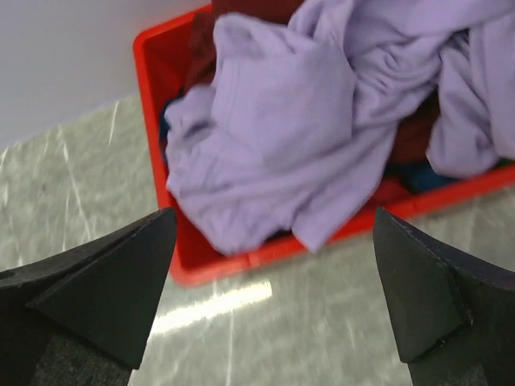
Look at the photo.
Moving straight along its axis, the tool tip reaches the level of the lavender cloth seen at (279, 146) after 9.8 cm.
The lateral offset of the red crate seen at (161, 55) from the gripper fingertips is 14.4 cm left.
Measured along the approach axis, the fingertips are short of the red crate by 28.4 cm.
